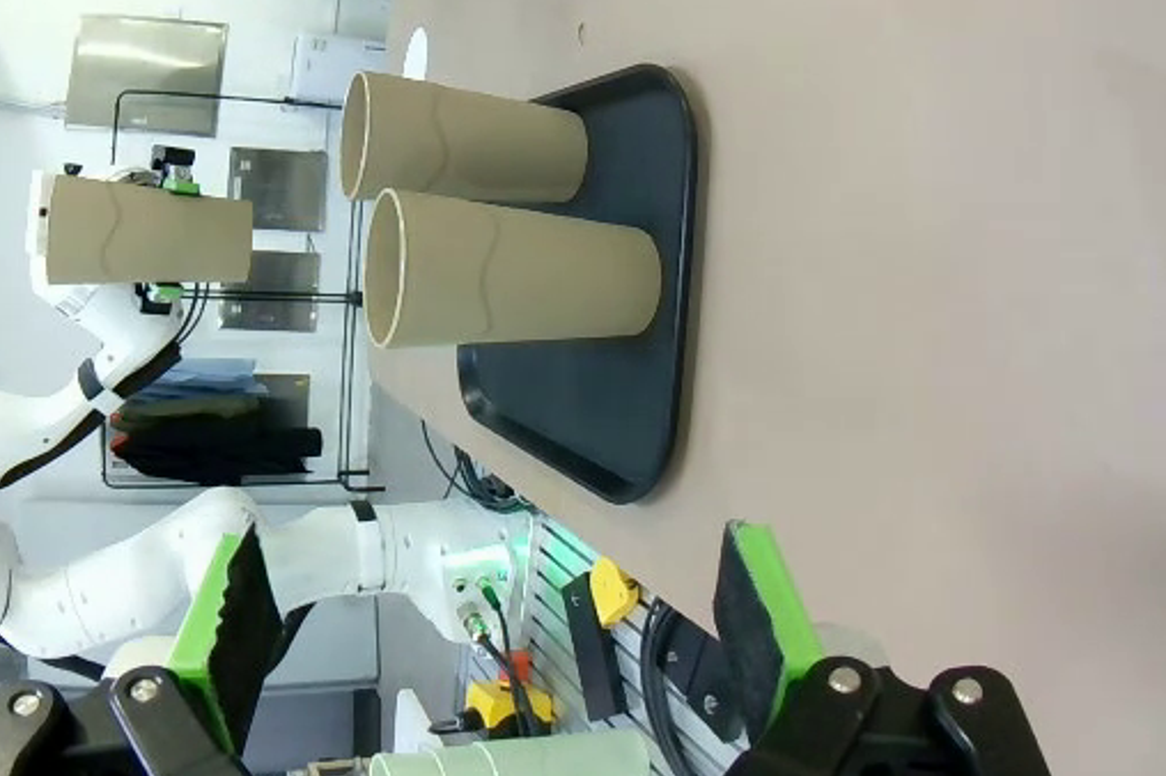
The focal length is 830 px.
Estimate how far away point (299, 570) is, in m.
0.93
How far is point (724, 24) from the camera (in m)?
0.42
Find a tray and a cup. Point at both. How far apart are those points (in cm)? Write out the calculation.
Tray: at (593, 407), depth ≈ 54.5 cm
Cup: at (414, 134), depth ≈ 50.3 cm
Gap in the image plane ≈ 20.7 cm
Depth gap = 54.5 − 50.3 = 4.2 cm
Distance = √(gap in the image plane² + depth gap²) = √(20.7² + 4.2²) = 21.1 cm
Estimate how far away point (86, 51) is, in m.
3.85
